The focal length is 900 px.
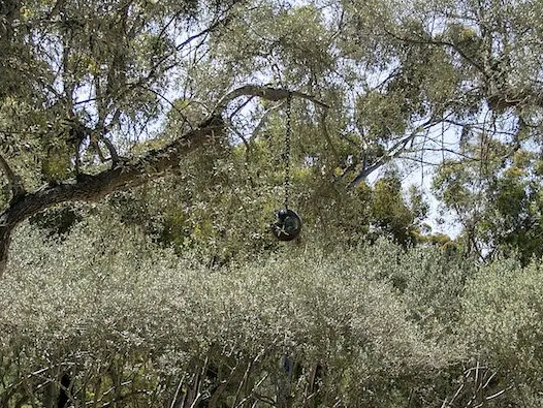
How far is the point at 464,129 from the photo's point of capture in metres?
9.58

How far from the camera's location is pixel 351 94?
10.2m

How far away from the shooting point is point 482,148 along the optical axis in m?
8.09

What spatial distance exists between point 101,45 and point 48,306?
4975 mm

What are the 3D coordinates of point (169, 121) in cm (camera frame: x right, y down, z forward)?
(-95, -77, 861)

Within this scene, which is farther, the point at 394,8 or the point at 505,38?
the point at 394,8

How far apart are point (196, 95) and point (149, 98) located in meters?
1.07

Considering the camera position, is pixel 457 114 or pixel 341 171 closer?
pixel 457 114

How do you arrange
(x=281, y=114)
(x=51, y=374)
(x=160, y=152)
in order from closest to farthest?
(x=160, y=152) → (x=281, y=114) → (x=51, y=374)

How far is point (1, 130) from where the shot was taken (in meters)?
6.97

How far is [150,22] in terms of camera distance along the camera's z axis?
8026mm

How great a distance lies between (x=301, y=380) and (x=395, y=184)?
184 inches

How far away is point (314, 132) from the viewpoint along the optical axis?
10.4 meters

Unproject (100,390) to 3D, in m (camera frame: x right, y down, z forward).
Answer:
(-2.53, 2.78, 13.34)

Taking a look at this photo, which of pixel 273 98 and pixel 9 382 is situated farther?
pixel 9 382

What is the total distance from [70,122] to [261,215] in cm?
289

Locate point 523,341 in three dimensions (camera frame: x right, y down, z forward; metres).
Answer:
(4.18, 2.27, 14.65)

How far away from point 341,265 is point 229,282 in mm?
1669

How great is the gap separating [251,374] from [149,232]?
11.6ft

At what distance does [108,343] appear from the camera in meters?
11.3

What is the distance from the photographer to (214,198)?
8.82 meters

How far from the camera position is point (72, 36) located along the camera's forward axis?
6.93 metres

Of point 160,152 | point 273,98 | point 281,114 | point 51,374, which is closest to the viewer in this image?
point 160,152
